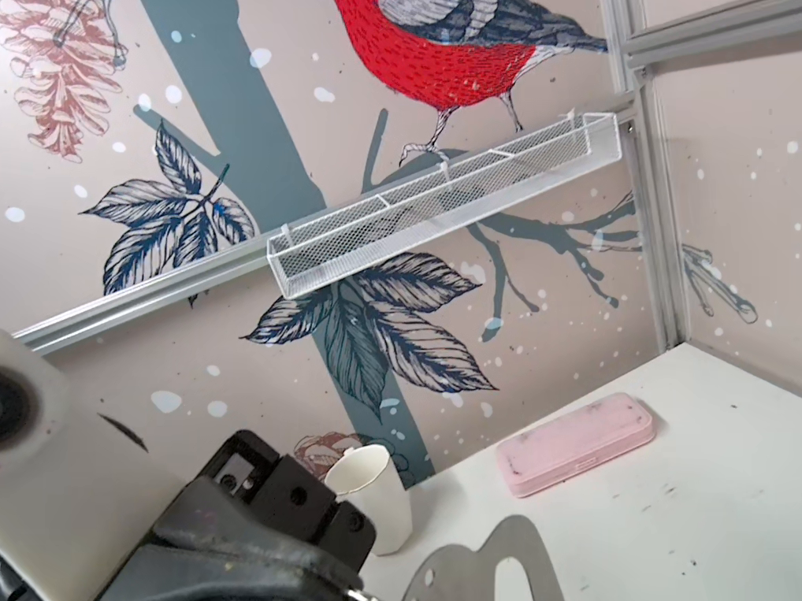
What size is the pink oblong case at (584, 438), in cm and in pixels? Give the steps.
Real size ≈ 20.5 cm
Endpoints: (502, 474), (647, 411)
Size in the image = √((647 − 502)² + (474 − 411)²) = 158 px
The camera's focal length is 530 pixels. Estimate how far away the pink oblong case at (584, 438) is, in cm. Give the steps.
Distance = focal length × real size ÷ size in the image = 530 × 20.5 ÷ 158 = 68.8 cm
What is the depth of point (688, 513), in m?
0.58
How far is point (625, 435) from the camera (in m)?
0.68
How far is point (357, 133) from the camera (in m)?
0.67
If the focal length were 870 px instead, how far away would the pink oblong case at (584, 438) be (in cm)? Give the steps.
Distance = focal length × real size ÷ size in the image = 870 × 20.5 ÷ 158 = 112.9 cm
